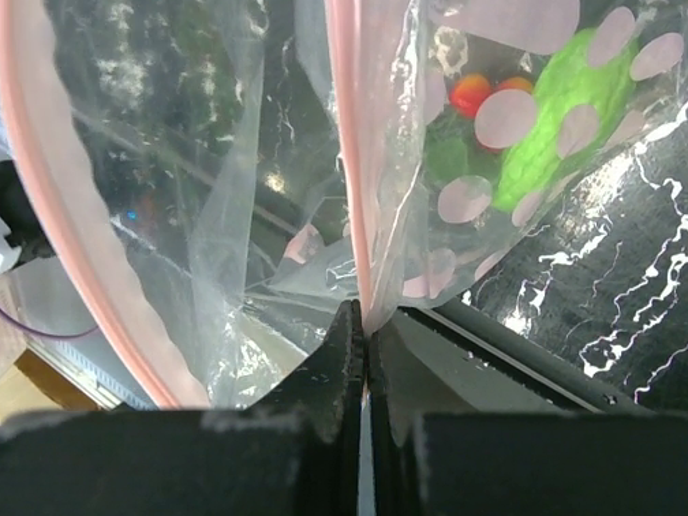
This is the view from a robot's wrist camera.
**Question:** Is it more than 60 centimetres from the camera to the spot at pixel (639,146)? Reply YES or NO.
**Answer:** NO.

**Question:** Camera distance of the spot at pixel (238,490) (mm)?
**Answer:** Approx. 32 millimetres.

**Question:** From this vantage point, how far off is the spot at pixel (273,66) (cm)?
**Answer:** Approx. 41.5 centimetres.

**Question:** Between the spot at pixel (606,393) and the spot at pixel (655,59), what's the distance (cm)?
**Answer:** Approx. 24.5 centimetres.

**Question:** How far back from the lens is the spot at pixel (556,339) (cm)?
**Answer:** Approx. 39.7 centimetres.

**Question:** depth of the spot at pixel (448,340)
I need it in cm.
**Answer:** Approx. 45.2 centimetres.

